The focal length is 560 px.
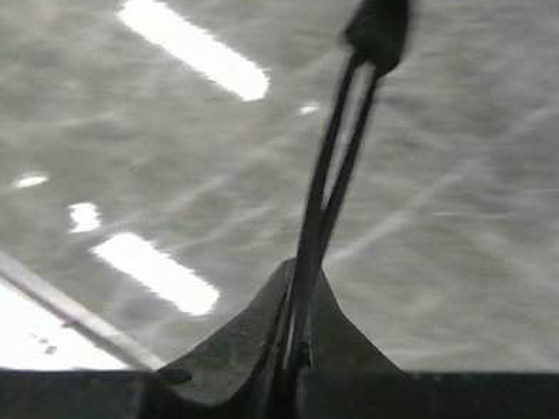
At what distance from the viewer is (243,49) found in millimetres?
352

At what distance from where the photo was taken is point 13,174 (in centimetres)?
36.1

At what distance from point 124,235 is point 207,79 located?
0.110 metres

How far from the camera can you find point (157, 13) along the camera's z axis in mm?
358

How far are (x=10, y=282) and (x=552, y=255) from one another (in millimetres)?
335

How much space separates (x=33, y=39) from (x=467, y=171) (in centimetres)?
28.5

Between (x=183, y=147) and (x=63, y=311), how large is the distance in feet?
0.410

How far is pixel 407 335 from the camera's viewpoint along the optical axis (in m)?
0.337

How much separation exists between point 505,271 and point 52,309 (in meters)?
0.280

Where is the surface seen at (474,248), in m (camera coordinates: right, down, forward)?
(0.119, 0.024, 0.335)

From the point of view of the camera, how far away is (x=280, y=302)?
111 millimetres

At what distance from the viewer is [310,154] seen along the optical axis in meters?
0.346

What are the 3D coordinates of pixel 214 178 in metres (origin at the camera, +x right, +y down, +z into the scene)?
(-0.040, -0.019, 0.350)

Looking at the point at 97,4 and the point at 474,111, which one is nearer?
the point at 474,111

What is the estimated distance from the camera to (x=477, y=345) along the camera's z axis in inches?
13.10

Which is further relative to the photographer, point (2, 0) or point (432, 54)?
point (2, 0)

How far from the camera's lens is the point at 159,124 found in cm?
35.5

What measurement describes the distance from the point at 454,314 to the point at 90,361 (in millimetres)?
224

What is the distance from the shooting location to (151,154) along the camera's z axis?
35.4cm

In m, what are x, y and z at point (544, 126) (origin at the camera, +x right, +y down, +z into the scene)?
(0.164, -0.052, 0.335)
